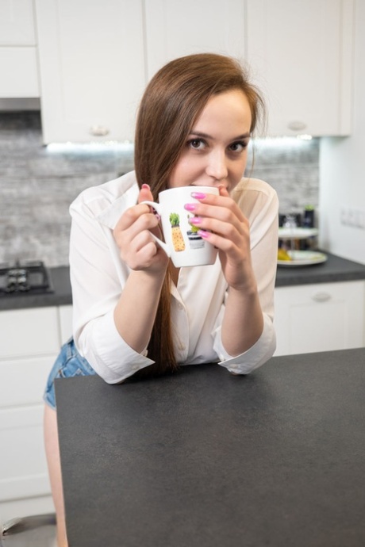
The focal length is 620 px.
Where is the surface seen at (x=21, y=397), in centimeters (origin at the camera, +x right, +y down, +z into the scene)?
(-57, 44, 221)

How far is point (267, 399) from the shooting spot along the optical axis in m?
0.85

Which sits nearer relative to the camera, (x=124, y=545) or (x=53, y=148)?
(x=124, y=545)

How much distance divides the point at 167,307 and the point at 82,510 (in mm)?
545

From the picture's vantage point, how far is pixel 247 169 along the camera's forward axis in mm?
2922

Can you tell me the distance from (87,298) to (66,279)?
4.55ft

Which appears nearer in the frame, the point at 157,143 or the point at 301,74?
the point at 157,143

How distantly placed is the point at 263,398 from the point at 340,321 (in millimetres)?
1693

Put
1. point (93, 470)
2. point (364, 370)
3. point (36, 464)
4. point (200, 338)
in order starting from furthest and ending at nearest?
point (36, 464) → point (200, 338) → point (364, 370) → point (93, 470)

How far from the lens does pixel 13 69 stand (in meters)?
2.24

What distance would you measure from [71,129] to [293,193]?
3.72 feet

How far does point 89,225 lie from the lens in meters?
1.13

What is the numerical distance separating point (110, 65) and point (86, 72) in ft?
0.31

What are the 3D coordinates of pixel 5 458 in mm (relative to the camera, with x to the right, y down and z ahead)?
(-634, 662, 2229)

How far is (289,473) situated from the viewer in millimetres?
636

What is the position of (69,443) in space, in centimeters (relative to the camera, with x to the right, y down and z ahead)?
(-13, 20, 74)

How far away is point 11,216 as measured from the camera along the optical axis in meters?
2.65

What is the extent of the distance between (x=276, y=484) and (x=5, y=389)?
1751 mm

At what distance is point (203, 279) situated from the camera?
4.00 feet

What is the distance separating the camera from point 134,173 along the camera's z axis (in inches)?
48.3

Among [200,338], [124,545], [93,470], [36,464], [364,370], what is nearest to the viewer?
[124,545]

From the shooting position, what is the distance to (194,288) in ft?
3.96

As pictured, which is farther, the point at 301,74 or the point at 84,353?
the point at 301,74
